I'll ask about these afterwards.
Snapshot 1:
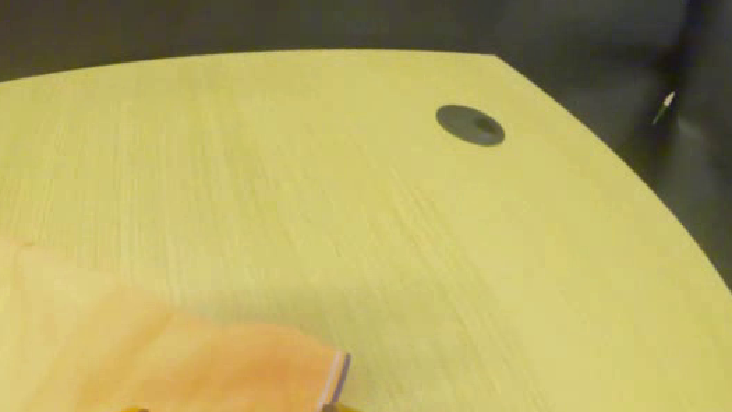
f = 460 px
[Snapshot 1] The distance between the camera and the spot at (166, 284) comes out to 16.7 cm.
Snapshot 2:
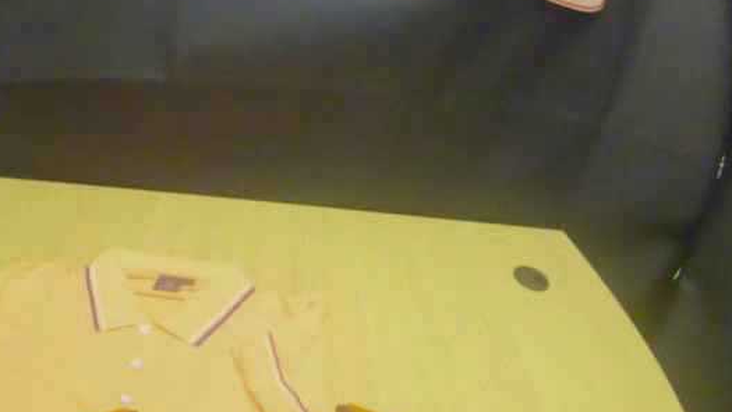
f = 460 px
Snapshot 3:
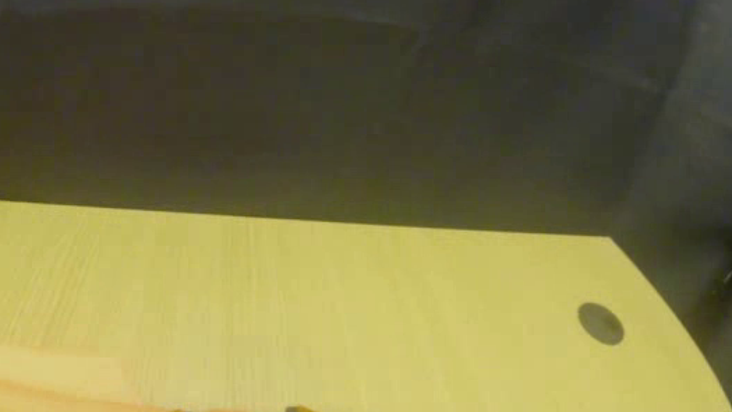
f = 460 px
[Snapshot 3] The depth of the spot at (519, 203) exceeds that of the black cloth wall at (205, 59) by 15.7 cm.
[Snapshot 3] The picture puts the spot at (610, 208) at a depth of 48.6 cm.
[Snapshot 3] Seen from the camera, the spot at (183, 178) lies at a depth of 32.6 cm.
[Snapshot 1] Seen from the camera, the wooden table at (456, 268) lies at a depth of 21.0 cm.
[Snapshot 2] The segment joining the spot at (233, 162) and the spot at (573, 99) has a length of 51.7 cm.
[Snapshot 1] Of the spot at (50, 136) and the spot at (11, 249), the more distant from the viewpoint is the spot at (50, 136).
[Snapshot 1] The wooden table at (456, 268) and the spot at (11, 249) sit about 21.1 cm from each other.
